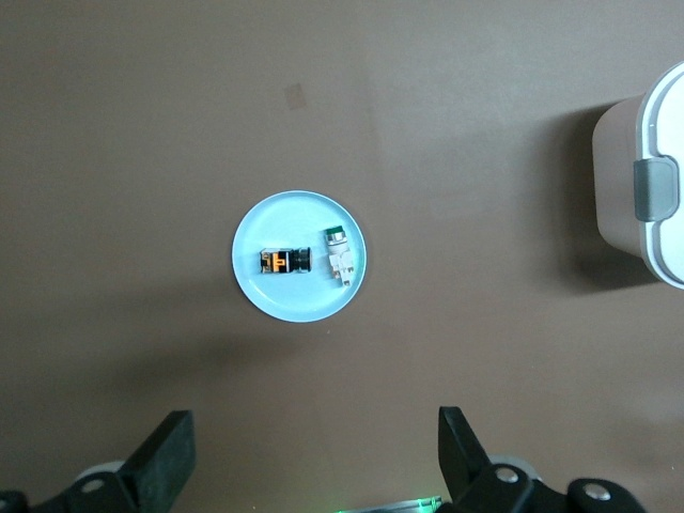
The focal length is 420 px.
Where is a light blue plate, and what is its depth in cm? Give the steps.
Pixel: (293, 219)
Endpoints: (232, 256), (366, 256)
Size in the image = 366 - 232 = 134 px
True size ≈ 18.6 cm
Depth = focal length × true size / size in the image = 420 × 18.6 / 134 = 58.3 cm
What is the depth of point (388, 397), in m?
0.629
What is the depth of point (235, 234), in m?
0.570
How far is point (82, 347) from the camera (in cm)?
61.6
